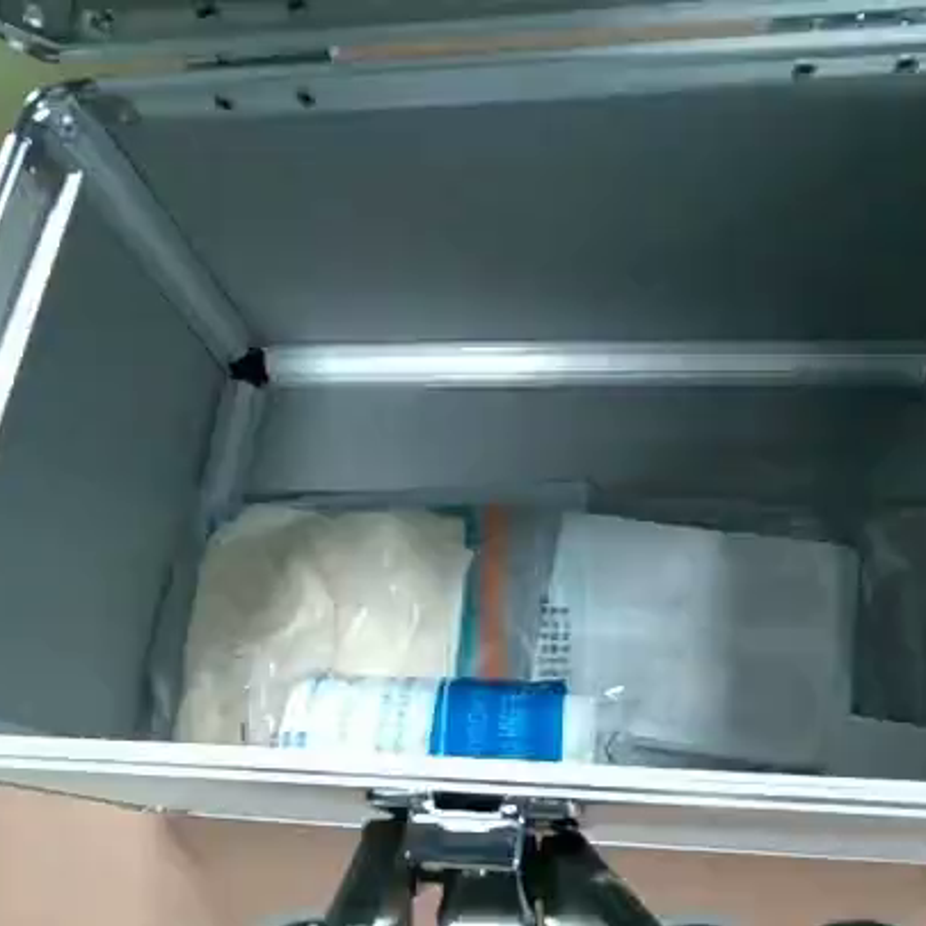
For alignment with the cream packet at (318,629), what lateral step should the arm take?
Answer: left: 5.6 centimetres
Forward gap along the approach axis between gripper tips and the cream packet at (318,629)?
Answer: 10.6 centimetres
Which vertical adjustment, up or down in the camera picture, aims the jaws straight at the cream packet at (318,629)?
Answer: up
